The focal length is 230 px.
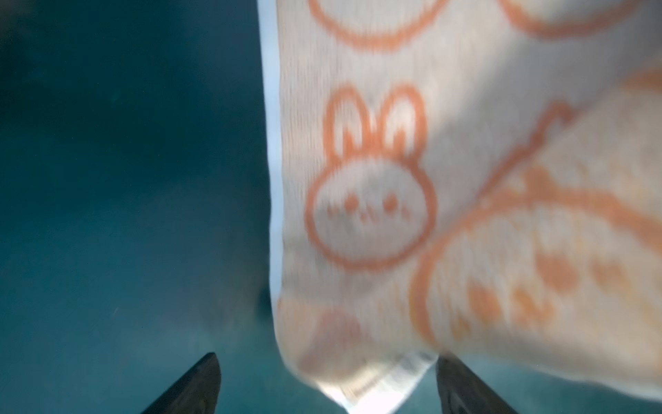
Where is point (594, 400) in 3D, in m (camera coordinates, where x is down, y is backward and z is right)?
(0.072, -0.096, 0.112)

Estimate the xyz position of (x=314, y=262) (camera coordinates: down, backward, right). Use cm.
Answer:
(1.9, -9.8, -0.5)

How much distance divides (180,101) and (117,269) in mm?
87

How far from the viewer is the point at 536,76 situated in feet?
0.242

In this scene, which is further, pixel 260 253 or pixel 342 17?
pixel 260 253

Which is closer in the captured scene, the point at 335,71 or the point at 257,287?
the point at 335,71

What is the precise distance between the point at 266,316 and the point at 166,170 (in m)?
0.077

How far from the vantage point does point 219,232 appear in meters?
0.106

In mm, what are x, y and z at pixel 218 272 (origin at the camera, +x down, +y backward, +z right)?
(25, -110, -52)

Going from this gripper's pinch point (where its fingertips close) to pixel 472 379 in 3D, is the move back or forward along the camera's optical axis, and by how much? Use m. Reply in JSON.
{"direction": "back", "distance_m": 0.021}

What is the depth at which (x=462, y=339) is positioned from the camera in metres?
0.082

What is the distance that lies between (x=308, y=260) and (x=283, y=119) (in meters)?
0.054

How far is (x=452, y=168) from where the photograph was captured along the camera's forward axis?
83 millimetres

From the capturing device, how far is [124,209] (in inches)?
4.34

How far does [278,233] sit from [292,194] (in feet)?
0.058

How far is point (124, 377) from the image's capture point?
0.134 meters

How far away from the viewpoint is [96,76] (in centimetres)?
9.9

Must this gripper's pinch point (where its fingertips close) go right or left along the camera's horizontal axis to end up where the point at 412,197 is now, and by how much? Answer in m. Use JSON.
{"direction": "right", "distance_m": 0.033}

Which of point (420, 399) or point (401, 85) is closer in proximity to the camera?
point (401, 85)

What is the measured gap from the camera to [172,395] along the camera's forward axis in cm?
6.9

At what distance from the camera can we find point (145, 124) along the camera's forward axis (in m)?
0.100

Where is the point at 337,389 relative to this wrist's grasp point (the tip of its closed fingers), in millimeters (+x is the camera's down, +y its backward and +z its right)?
(19, -5, 5)

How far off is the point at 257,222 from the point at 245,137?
0.110 feet

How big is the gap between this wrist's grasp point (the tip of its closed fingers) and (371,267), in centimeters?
3.6
